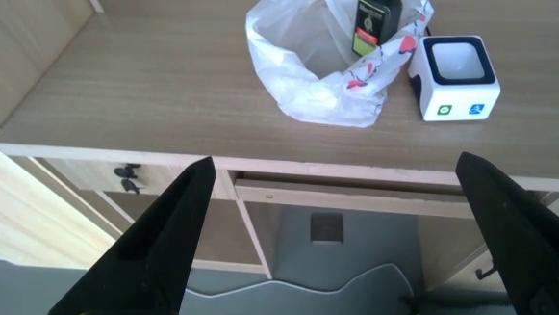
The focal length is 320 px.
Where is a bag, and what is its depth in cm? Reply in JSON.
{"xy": [325, 83], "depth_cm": 37.8}
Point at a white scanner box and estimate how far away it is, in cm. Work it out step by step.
Pixel: (453, 78)
Edge pixels: (453, 37), (455, 120)
Size in pixels = sqrt((455 - 453)**2 + (120 - 37)**2) = 83 px
Physical size ~ 11.8 cm
Depth = focal length * physical size / size in pixels = 320 * 11.8 / 83 = 45.5 cm
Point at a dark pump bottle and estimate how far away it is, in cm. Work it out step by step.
Pixel: (372, 28)
Edge pixels: (355, 24), (397, 29)
Size in pixels = sqrt((397 - 355)**2 + (29 - 24)**2) = 42 px
Physical size ~ 6.5 cm
Depth = focal length * physical size / size in pixels = 320 * 6.5 / 42 = 49.5 cm
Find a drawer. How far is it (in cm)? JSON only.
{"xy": [89, 174], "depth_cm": 50.0}
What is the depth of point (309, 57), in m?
0.51
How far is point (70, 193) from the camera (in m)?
0.58
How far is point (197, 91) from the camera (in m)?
0.48
